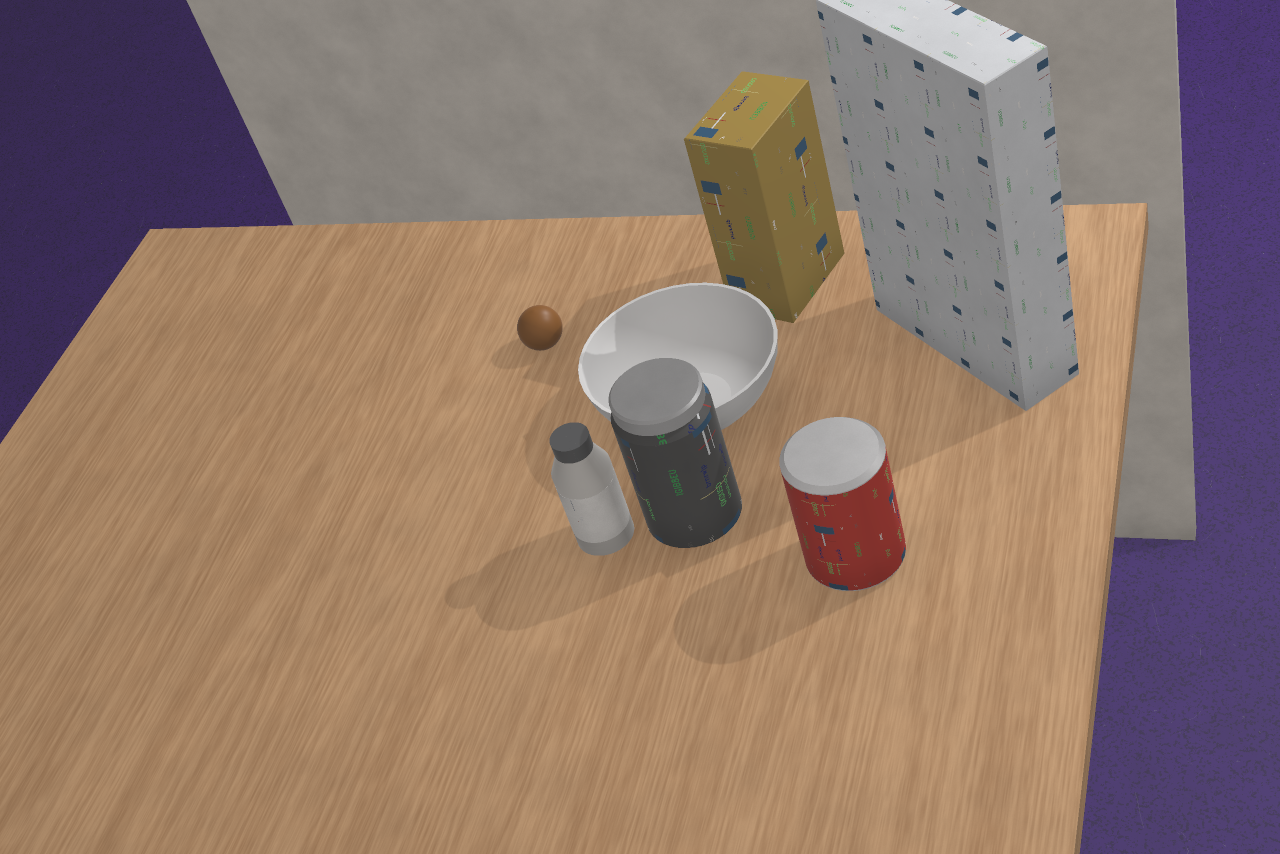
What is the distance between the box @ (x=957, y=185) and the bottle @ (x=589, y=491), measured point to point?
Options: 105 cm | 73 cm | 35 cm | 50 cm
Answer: 35 cm
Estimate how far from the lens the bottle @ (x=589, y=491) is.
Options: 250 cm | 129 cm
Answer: 129 cm
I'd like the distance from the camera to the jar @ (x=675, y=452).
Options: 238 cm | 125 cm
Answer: 125 cm
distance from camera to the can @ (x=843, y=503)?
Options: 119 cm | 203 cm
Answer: 119 cm
